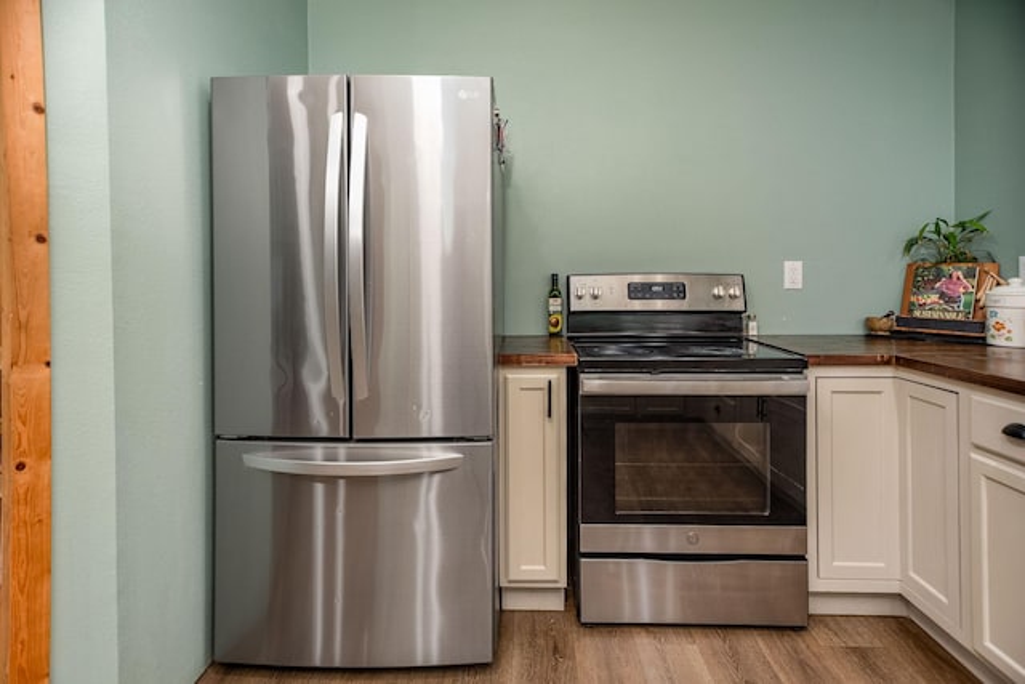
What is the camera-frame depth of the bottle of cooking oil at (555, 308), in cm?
259.4
